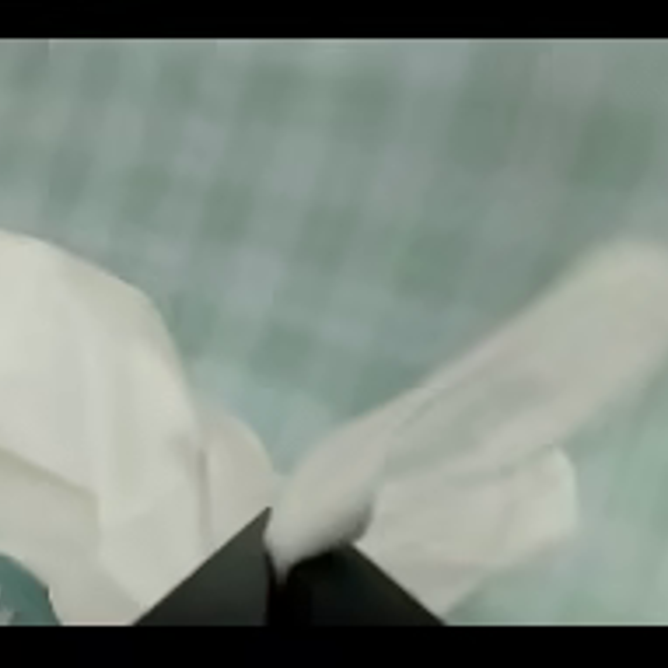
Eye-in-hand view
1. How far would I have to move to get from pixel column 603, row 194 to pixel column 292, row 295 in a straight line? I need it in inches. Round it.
7 in.
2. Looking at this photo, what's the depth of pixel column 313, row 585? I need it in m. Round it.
0.15 m.
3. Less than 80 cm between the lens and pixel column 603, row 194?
Yes.
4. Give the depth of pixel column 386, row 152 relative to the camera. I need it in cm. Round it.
50 cm.
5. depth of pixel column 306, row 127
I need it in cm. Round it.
52 cm.
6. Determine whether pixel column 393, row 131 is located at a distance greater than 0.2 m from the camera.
Yes.
